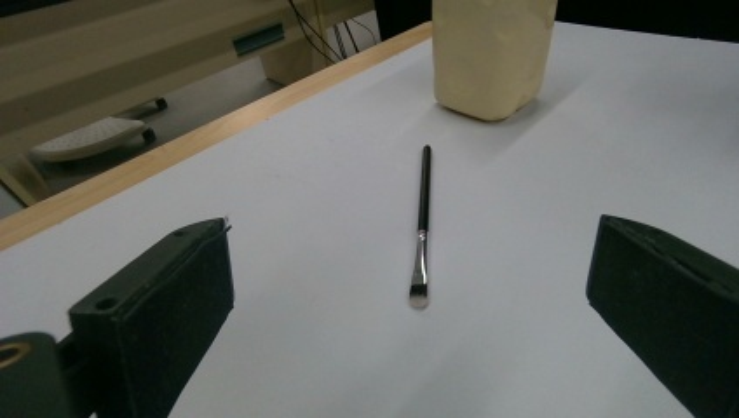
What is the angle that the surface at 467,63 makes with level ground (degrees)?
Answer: approximately 89 deg
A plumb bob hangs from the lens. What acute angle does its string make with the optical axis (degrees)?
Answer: approximately 48 deg
